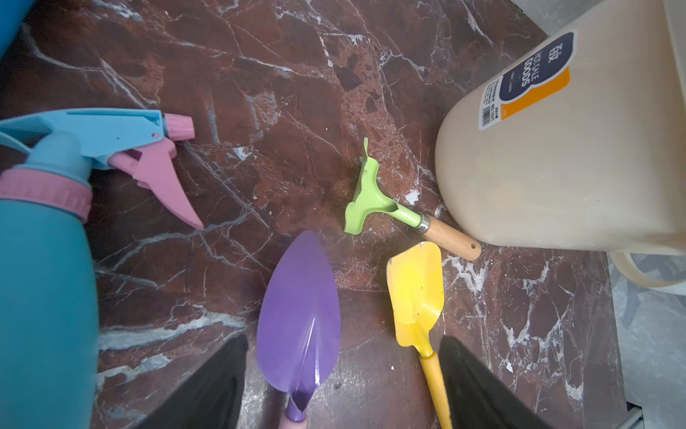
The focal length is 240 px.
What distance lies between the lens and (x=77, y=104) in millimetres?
140

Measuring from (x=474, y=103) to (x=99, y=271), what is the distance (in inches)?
12.31

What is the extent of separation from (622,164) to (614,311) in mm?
582

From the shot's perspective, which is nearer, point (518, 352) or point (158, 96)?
point (158, 96)

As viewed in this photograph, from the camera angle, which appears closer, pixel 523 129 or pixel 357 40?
pixel 523 129

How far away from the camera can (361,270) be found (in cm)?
22.0

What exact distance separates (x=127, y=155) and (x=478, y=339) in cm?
36.3

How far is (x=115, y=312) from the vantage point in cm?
13.7

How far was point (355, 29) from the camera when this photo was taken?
247 millimetres

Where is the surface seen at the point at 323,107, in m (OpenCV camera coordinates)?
(-0.016, -0.090, 0.219)

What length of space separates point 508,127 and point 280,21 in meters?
0.21

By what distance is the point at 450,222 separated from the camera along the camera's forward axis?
0.932 ft

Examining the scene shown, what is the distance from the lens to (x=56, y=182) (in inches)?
4.39

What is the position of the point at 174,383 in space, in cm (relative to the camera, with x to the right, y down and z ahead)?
(-10.2, 9.7, 14.6)

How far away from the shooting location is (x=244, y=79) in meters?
0.19

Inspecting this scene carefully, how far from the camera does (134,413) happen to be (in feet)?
0.45

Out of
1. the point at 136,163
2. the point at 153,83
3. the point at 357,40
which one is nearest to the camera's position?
the point at 136,163
